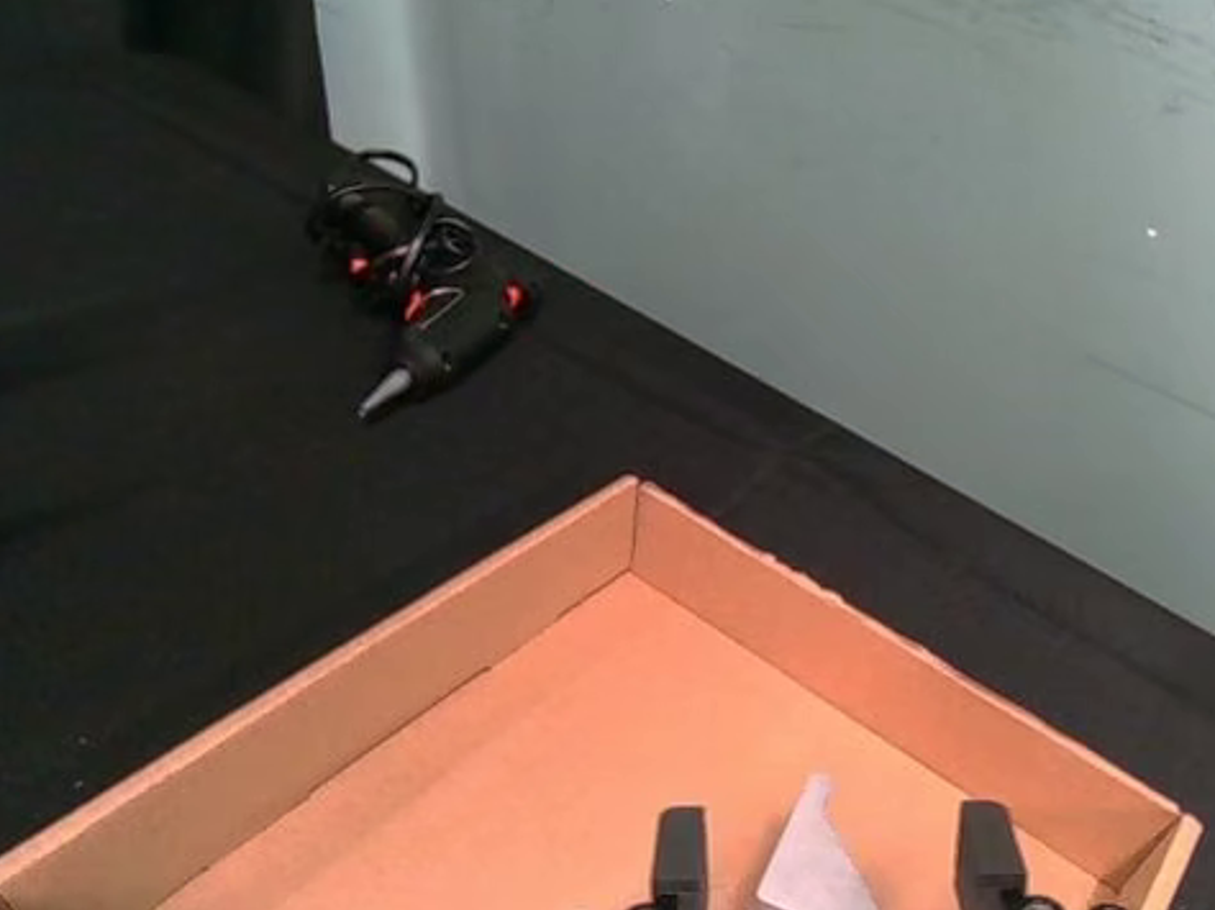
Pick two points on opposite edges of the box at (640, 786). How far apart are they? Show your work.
True size: about 25.1 cm
Edge pixels: (13, 849), (1074, 743)
Size in pixels = sqrt((1074 - 13)^2 + (849 - 743)^2) = 1066 px
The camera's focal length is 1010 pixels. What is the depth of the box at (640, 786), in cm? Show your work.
Distance = focal length * true size / size in pixels = 1010 * 25.1 / 1066 = 23.8 cm
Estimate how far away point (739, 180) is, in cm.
77.9
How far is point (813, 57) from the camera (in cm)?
69.3
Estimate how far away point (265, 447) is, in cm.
37.8
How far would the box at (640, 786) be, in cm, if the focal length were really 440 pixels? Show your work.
Distance = focal length * true size / size in pixels = 440 * 25.1 / 1066 = 10.4 cm
